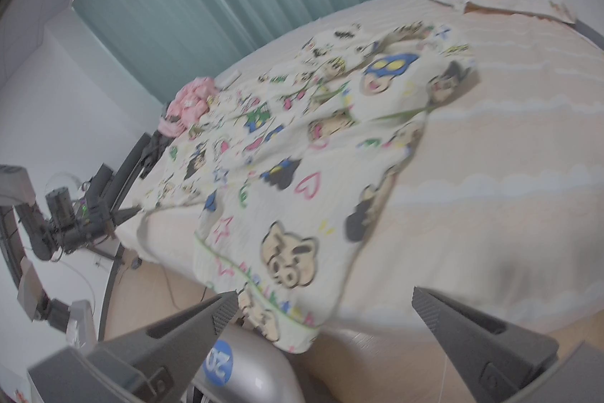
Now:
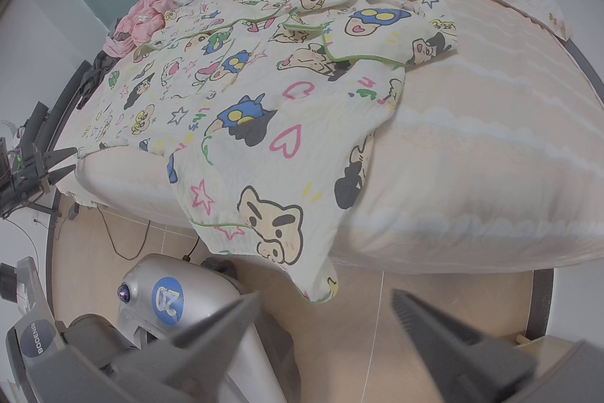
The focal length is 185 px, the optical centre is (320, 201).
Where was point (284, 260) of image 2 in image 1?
moved
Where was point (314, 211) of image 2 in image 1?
moved
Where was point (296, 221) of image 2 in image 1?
moved
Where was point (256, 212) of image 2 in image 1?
moved
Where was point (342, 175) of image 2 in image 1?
moved
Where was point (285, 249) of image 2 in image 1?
moved
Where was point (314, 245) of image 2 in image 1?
moved
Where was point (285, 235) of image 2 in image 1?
moved
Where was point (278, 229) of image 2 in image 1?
moved
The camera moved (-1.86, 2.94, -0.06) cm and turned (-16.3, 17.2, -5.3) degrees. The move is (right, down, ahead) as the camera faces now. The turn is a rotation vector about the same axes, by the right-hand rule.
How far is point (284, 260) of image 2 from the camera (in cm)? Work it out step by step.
Same point in image 1: it moved, so can't triangulate
Depth by eye: about 10.2 cm
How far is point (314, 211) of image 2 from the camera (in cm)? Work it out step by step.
Same point in image 1: it moved, so can't triangulate
Depth by eye: about 9.9 cm
